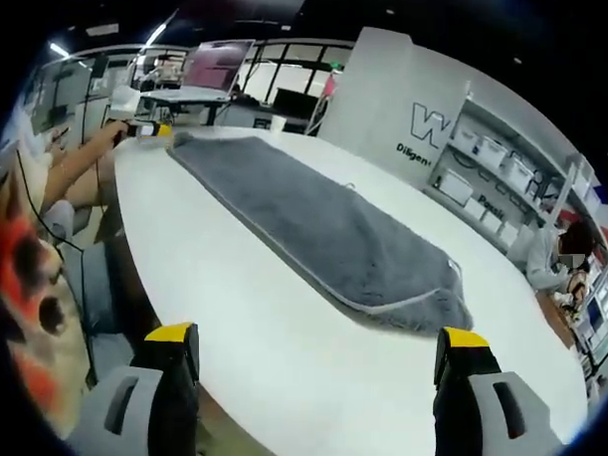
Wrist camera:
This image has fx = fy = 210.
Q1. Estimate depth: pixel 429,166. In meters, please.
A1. 2.264 meters

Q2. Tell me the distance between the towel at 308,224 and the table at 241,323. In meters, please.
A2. 0.188 meters

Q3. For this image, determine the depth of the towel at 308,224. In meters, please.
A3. 0.315 meters

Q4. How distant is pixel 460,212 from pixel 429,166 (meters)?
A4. 0.789 meters

